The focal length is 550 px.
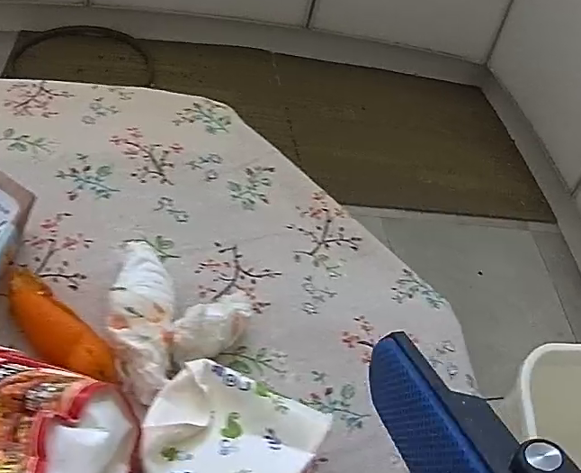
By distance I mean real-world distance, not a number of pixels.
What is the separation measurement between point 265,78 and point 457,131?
1.245 feet

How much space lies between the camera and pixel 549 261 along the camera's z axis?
858mm

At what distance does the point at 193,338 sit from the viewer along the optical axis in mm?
277

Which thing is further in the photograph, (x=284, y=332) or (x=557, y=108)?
(x=557, y=108)

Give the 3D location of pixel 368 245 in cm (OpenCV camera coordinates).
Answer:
(5.8, 0.7, 41.2)

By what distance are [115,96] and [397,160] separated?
1.935 feet

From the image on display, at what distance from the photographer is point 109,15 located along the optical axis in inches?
35.90

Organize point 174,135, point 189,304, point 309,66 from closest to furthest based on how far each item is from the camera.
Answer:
1. point 189,304
2. point 174,135
3. point 309,66

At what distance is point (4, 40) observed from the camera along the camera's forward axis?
2.894 ft

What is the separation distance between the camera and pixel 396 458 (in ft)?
0.968

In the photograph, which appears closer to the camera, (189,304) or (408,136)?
(189,304)

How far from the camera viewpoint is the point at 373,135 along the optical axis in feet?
3.101

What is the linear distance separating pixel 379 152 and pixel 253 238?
1.916 feet

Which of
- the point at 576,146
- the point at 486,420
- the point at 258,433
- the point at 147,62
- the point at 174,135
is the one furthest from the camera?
the point at 147,62

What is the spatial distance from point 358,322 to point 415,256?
0.454m

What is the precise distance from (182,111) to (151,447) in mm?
285

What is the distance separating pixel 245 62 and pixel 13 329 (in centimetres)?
81.3

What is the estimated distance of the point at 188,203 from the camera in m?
0.377

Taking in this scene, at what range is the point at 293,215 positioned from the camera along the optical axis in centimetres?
40.8

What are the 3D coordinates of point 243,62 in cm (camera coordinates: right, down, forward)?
(-8.1, -32.1, 99.6)

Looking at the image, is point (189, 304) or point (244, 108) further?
point (244, 108)

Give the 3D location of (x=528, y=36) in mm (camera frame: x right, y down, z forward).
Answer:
(471, -354, 940)

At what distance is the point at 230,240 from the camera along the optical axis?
1.215 feet
